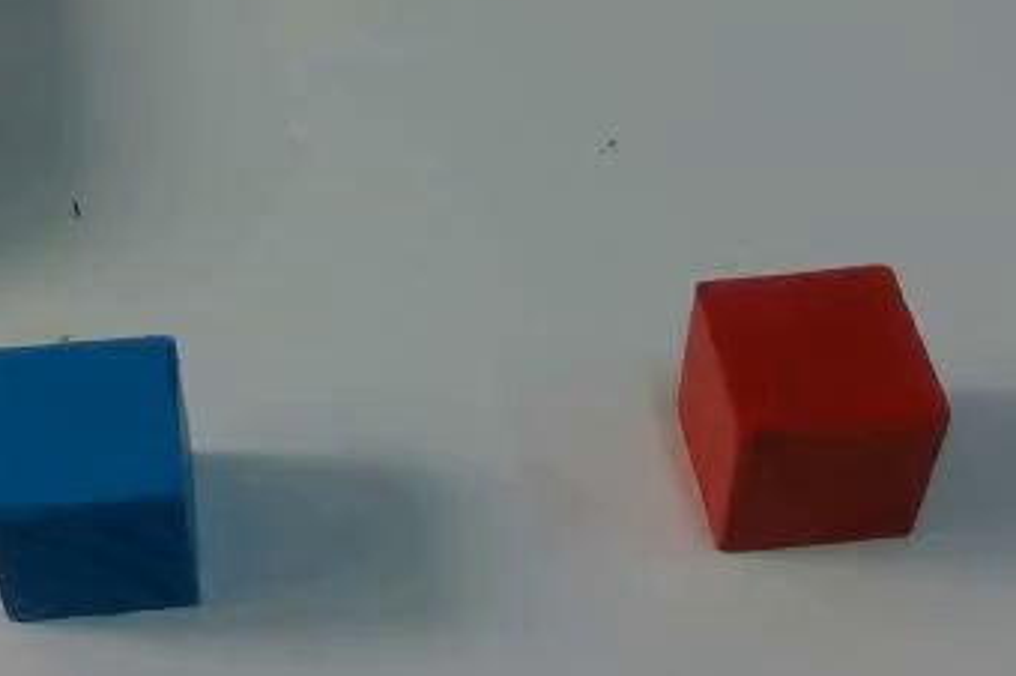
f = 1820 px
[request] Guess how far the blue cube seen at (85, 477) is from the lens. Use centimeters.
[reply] About 43.5 centimeters.
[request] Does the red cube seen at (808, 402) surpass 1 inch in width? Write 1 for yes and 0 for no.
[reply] 1
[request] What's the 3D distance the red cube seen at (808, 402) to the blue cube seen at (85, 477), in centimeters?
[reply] It's about 17.3 centimeters.
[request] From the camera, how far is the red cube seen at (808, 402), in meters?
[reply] Looks like 0.432 meters.
